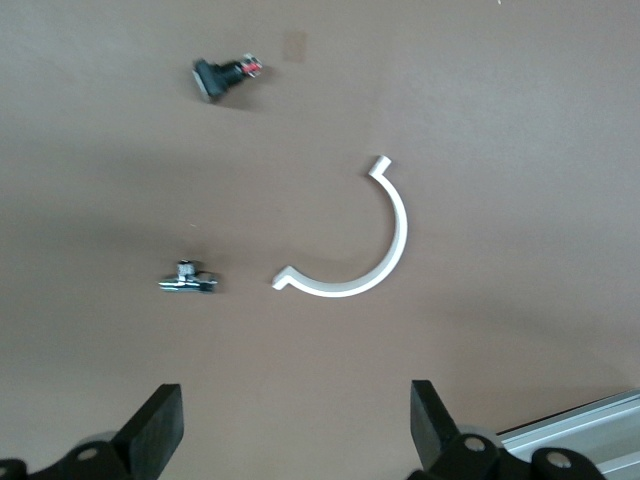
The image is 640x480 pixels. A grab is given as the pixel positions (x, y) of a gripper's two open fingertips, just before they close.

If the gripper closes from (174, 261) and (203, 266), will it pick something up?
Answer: Yes

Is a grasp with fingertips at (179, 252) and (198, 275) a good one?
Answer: No

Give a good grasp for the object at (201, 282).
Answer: [[190, 253], [190, 298]]

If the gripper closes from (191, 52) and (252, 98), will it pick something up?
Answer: Yes

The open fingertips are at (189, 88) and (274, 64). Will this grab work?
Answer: Yes

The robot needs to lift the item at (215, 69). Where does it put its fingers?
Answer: [[207, 43], [239, 109]]

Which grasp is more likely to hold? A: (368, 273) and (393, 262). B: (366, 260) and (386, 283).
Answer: B

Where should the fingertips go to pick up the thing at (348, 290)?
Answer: [[371, 259], [391, 276]]

